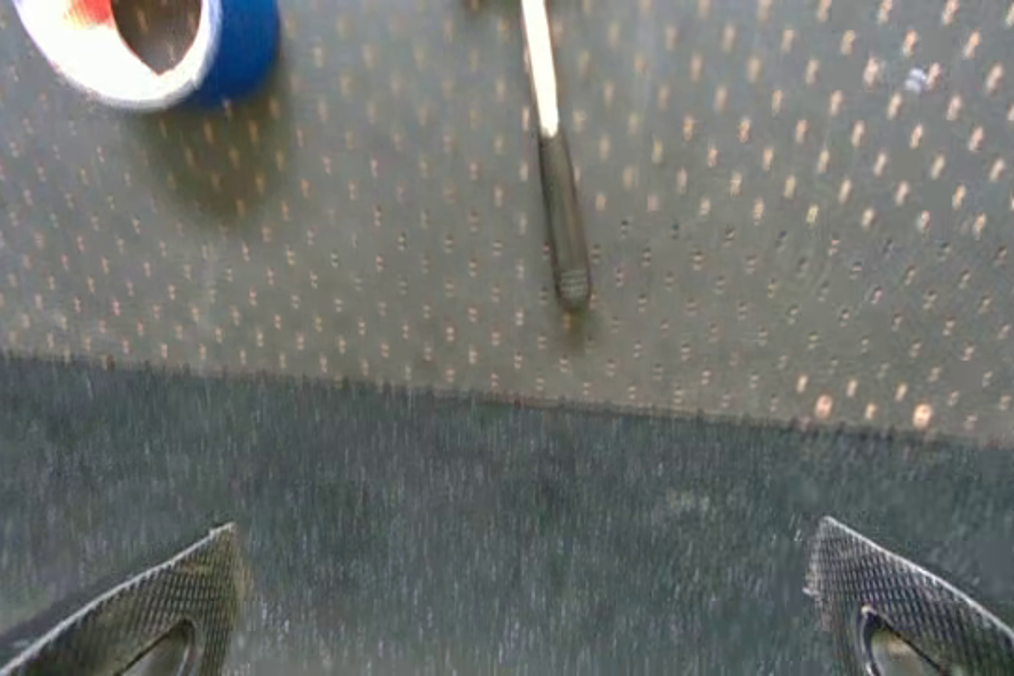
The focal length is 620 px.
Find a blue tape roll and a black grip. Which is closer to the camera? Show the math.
Blue tape roll: pixel (228, 59), depth ≈ 27.3 cm
Black grip: pixel (566, 228), depth ≈ 30.9 cm
Comparison: 27.3 < 30.9
Closer to the camera: blue tape roll
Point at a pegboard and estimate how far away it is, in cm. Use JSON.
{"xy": [855, 175], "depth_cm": 28.0}
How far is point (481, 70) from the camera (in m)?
0.286
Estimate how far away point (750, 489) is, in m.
0.296
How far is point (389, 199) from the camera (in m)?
0.318
